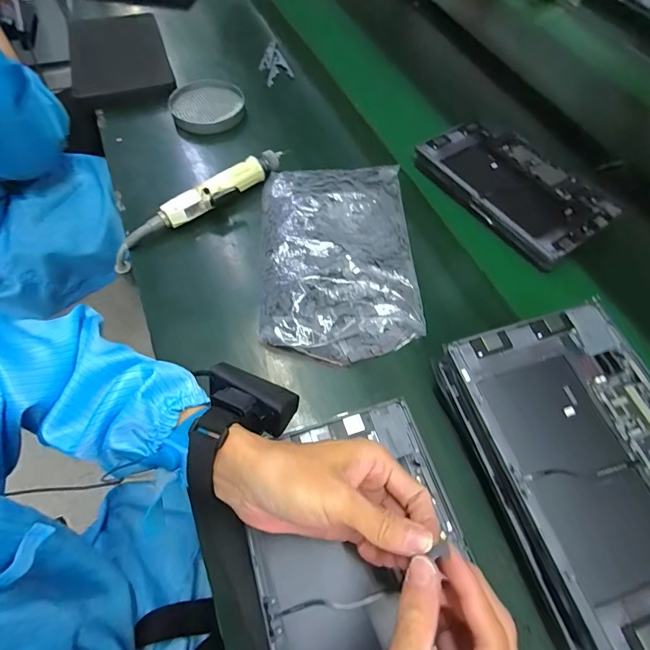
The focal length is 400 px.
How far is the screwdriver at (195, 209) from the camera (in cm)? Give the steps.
Edges: (115, 262), (282, 150)
Real size parallel to the image plane ≈ 26.3 cm
Apparent size = √((282 - 115)² + (262 - 150)²) = 201 px
Depth = focal length · real size / apparent size = 400 · 26.3 / 201 = 52.3 cm
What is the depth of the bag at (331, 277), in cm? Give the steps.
Edges: (341, 170), (341, 365)
Real size parallel to the image plane ≈ 23.8 cm
Apparent size = 365 - 170 = 195 px
Depth = focal length · real size / apparent size = 400 · 23.8 / 195 = 48.8 cm
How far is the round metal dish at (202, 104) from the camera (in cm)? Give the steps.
Edges: (168, 107), (245, 107)
Real size parallel to the image plane ≈ 12.1 cm
Apparent size = 245 - 168 = 77 px
Depth = focal length · real size / apparent size = 400 · 12.1 / 77 = 62.9 cm
